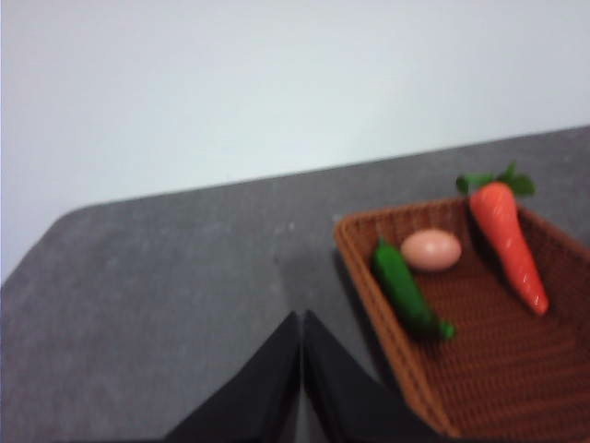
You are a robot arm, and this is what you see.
Q1. Along the viewing direction, how far away is the basket at (x=517, y=369)? Round it.
A1. The depth of the basket at (x=517, y=369) is 0.32 m.

Q2. Which one is closer to the lens, the green vegetable at (x=407, y=289) or the spot at pixel (x=196, y=287), in this image?
A2. For the green vegetable at (x=407, y=289) versus the spot at pixel (x=196, y=287), closer to the camera is the green vegetable at (x=407, y=289).

Q3. is the spot at pixel (x=465, y=61) more distant from the lens than the spot at pixel (x=498, y=183)
A3. yep

